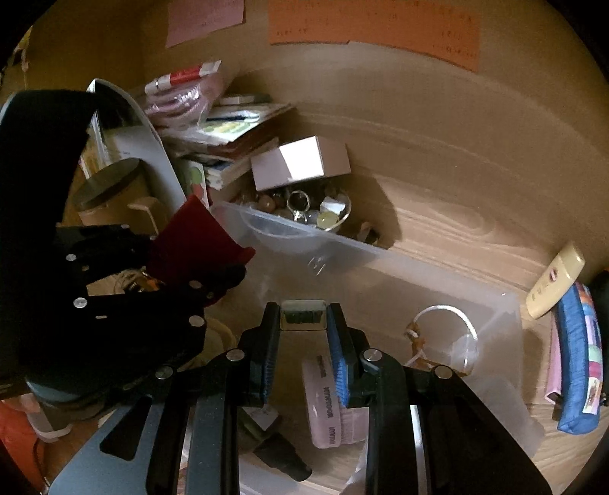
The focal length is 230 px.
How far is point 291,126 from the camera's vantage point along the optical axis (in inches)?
9.31

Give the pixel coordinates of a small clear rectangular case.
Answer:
[303,315]

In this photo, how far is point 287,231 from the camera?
0.600 feet

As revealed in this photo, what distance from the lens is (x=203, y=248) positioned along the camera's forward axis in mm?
148

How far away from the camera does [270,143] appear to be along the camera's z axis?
0.748 ft

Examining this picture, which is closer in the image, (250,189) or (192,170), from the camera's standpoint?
(192,170)

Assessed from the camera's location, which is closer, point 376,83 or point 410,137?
point 376,83

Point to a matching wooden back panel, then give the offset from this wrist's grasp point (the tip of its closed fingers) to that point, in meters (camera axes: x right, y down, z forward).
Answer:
(381, 88), offset (0.073, -0.189, 0.041)

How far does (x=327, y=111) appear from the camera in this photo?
210 mm

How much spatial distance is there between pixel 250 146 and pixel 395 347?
220 millimetres

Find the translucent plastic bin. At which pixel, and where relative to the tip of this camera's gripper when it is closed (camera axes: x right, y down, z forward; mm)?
(438, 282), offset (93, -16, 12)

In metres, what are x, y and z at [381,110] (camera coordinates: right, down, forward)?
(0.077, -0.134, 0.185)

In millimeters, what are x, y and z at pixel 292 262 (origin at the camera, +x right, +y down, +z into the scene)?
(-9, 10, 233)

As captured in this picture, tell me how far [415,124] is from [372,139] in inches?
1.88

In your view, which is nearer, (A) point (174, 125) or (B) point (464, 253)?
(A) point (174, 125)

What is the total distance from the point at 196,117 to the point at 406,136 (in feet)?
0.647

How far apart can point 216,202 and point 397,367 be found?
187 mm

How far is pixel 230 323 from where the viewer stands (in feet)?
0.638

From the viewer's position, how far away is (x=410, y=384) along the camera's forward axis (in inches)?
2.45

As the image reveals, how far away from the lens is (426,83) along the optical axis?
0.146 metres
